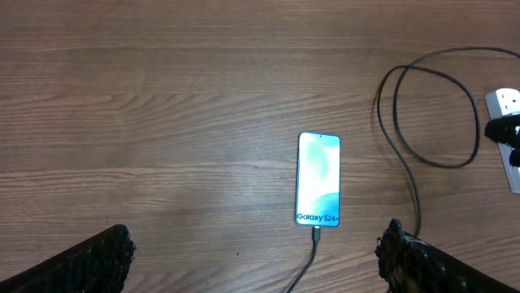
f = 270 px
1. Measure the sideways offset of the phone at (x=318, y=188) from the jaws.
right by 9.9 cm
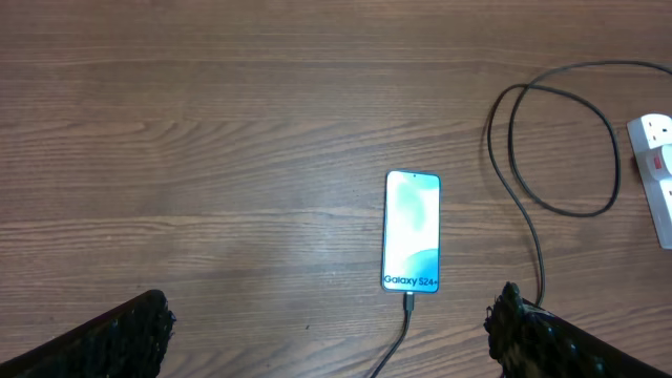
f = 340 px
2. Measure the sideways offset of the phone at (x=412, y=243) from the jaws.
right by 9.9 cm
